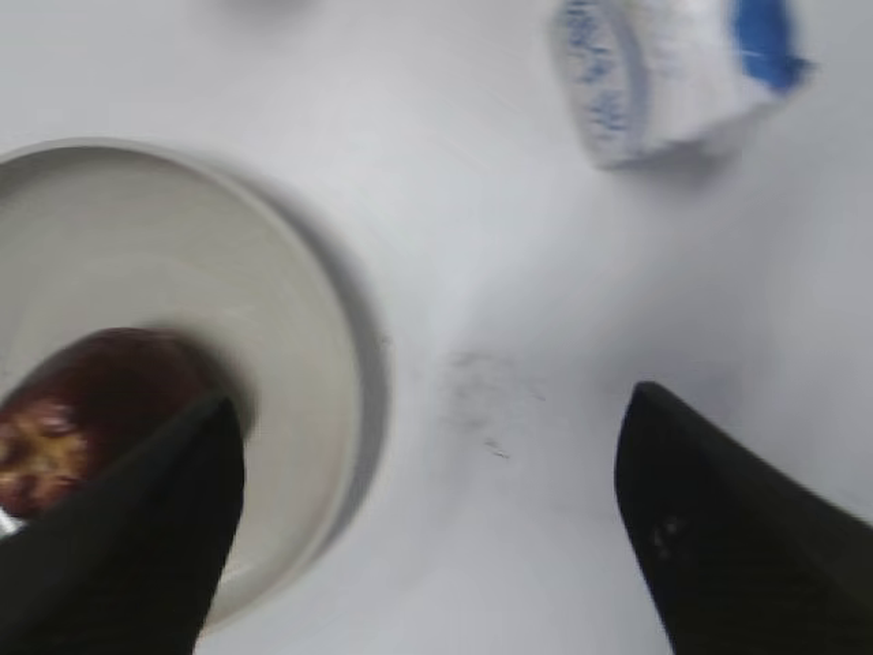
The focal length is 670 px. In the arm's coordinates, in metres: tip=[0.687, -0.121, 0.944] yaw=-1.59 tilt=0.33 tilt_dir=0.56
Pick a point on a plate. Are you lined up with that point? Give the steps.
Plate: at (273, 343)
Spot straight below the gripper: (494, 312)
Error right in the picture ≈ -0.088 m
Error up in the picture ≈ -0.013 m
Picture right, in the arm's axes = (cos(yaw), sin(yaw)) = (cos(-1.59), sin(-1.59)) = (-0.019, -1.000)
Picture up, in the arm's axes = (-sin(yaw), cos(yaw)) = (1.000, -0.019)
Move = error right × picture right + error up × picture up = -0.088 × (-0.019, -1.000) + (-0.013) × (1.000, -0.019) = (-0.011, 0.088) m
Goal = tip + move = (0.687, -0.121) + (-0.011, 0.088) = (0.676, -0.033) m
Distance to move = √((-0.011)² + 0.088²) = 0.089 m
Lined up (within 0.02 m)? 0.089 ≥ 0.02, so no
